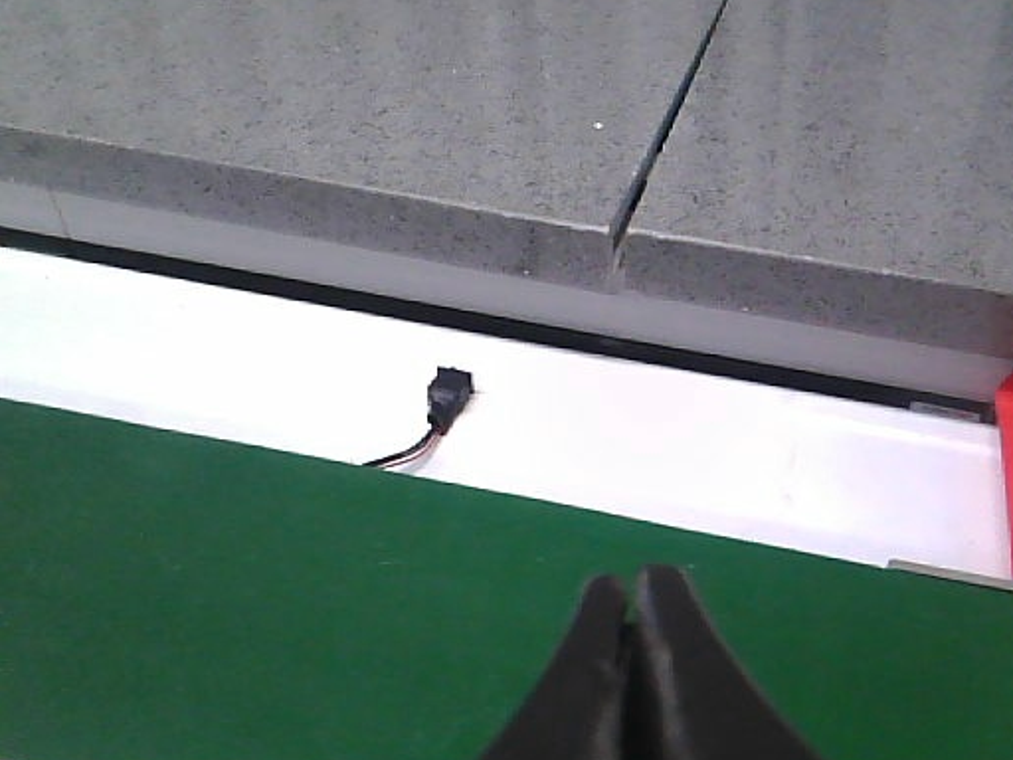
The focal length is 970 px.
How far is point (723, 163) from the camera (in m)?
0.565
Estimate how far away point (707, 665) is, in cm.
8.9
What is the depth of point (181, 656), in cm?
34.3
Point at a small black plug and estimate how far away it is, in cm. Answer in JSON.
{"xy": [454, 384], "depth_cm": 53.7}
